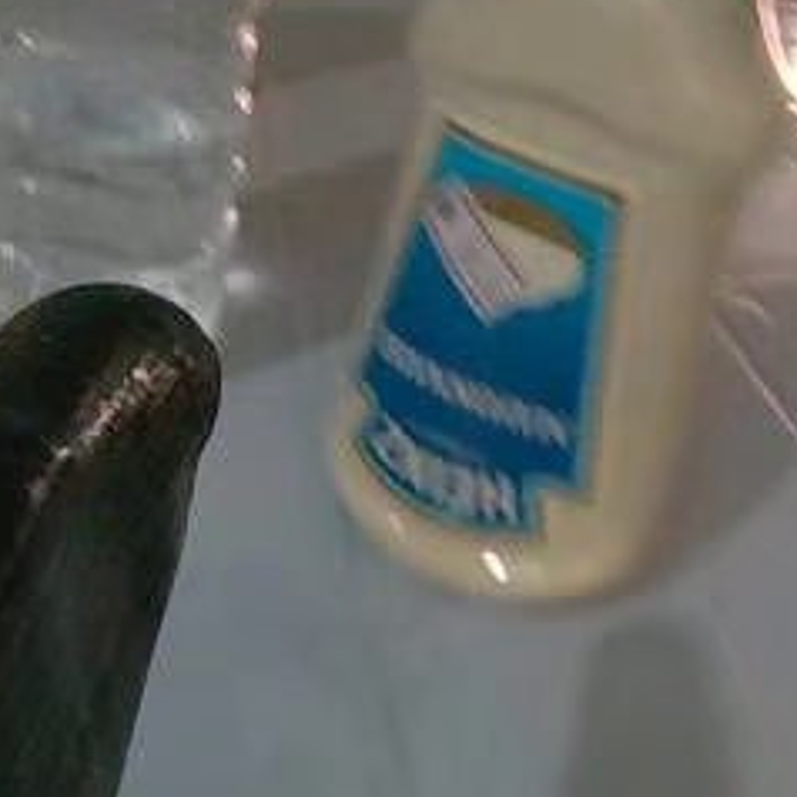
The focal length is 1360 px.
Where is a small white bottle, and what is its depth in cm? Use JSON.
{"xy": [604, 95], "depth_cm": 18.0}
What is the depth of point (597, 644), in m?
0.22
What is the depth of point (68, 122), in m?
0.22
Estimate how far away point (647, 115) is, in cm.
17.8
